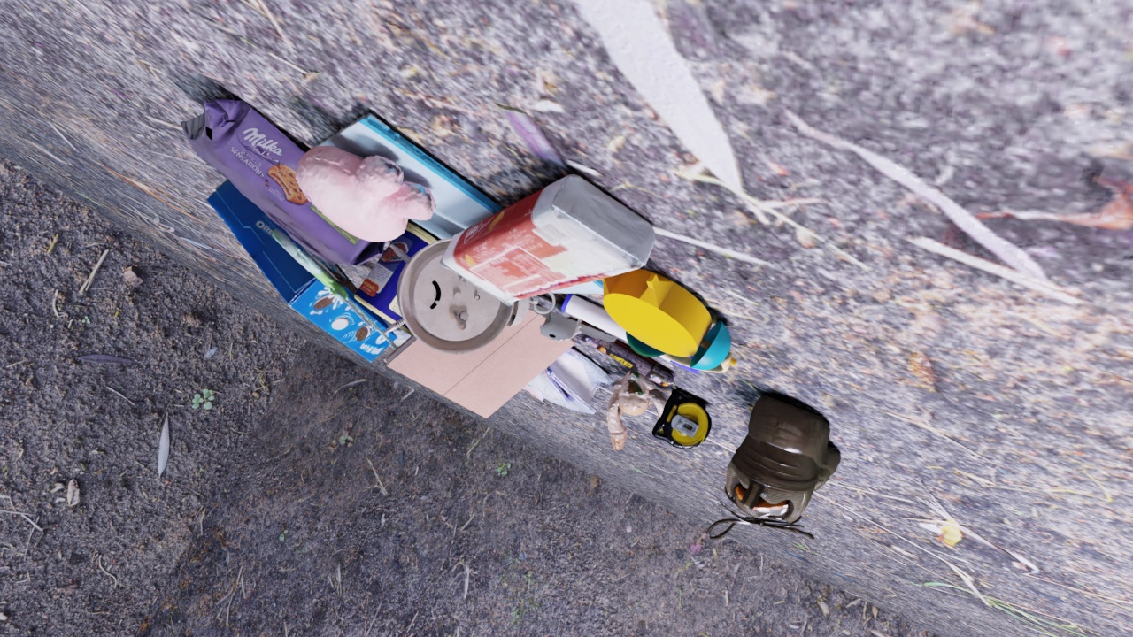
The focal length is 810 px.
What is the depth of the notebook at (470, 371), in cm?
88.0
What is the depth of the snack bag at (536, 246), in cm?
61.2
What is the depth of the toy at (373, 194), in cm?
65.4
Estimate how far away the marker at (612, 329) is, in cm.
77.1
